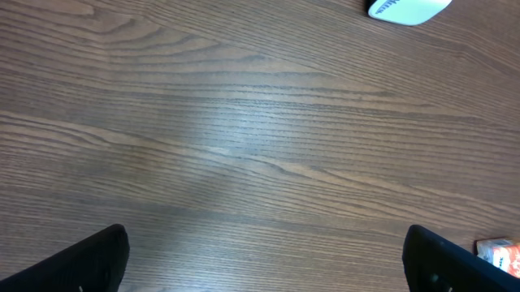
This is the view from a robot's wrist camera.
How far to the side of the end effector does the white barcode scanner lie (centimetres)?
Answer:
Right by 18.4cm.
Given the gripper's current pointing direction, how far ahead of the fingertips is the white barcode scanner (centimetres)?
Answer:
29.9cm.
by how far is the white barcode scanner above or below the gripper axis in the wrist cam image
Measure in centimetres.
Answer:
Up by 7.9cm.
